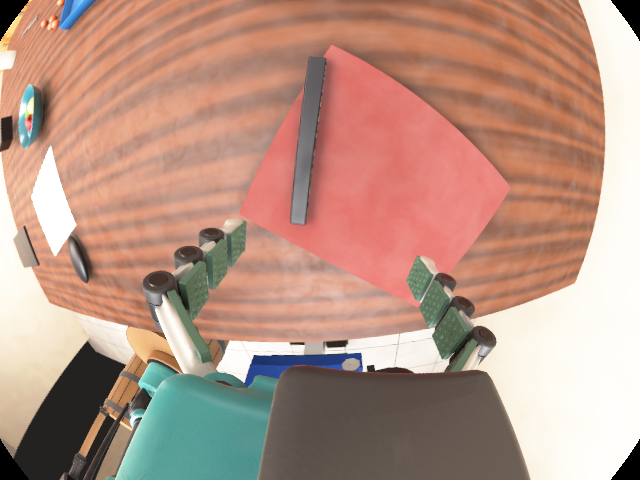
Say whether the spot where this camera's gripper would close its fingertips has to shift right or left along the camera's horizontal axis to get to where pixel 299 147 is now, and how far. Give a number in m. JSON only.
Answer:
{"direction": "left", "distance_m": 0.028}

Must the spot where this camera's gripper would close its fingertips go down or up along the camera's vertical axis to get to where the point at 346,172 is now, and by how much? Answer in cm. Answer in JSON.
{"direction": "up", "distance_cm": 8.0}

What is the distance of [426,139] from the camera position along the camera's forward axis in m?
0.21

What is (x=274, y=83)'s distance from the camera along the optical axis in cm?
21.3

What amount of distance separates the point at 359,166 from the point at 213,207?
0.641 ft

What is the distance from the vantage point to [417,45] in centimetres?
18.0

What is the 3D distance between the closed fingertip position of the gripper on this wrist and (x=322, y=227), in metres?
0.11

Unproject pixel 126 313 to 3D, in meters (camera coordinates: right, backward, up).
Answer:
(-0.492, -0.408, -0.187)

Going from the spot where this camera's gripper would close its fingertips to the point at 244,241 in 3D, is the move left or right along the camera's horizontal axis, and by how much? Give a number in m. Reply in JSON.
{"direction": "left", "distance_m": 0.058}

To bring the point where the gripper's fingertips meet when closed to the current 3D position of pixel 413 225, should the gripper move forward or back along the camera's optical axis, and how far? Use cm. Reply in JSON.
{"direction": "forward", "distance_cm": 10.3}

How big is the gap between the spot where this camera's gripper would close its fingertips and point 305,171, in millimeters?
108

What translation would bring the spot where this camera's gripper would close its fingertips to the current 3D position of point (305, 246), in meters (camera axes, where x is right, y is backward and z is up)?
(-0.025, -0.121, 0.001)

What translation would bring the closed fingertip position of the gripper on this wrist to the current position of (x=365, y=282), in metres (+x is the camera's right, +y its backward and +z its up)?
(0.058, -0.170, -0.053)

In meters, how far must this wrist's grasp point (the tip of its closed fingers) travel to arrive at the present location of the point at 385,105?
0.17

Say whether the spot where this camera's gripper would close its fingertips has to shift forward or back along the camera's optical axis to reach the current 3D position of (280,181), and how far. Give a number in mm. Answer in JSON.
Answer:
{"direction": "forward", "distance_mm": 89}

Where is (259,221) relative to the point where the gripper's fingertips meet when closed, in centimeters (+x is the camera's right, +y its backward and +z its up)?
(-7.9, -11.0, 3.0)

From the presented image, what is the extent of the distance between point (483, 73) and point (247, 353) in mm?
2038

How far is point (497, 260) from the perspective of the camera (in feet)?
0.96

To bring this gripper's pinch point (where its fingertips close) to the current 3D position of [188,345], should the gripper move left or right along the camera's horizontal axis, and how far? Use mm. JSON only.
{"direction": "left", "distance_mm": 46}

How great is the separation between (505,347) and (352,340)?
1064 mm
